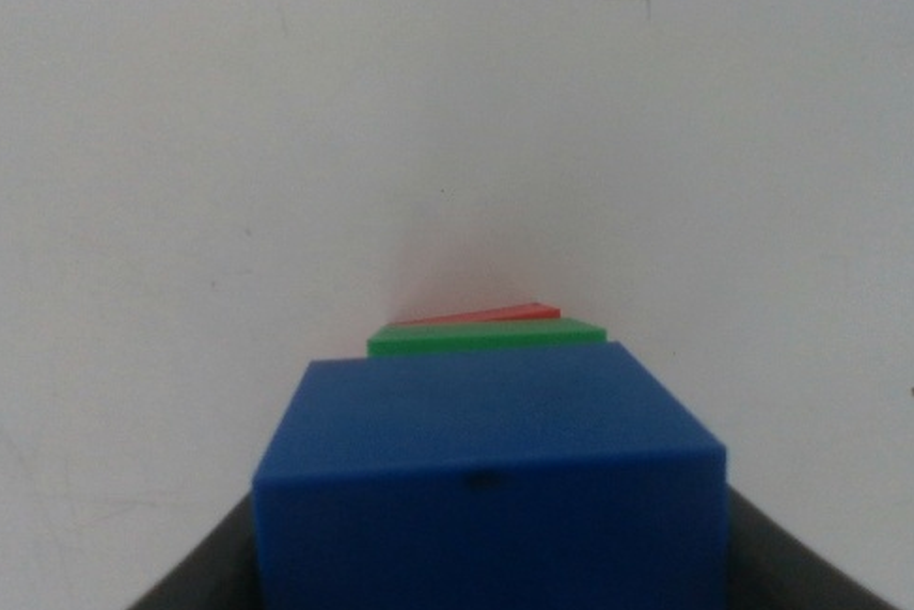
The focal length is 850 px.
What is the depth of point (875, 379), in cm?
27.9
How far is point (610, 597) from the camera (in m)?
0.101
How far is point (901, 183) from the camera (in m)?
0.278
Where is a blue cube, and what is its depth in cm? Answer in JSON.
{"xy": [493, 514], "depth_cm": 9.9}
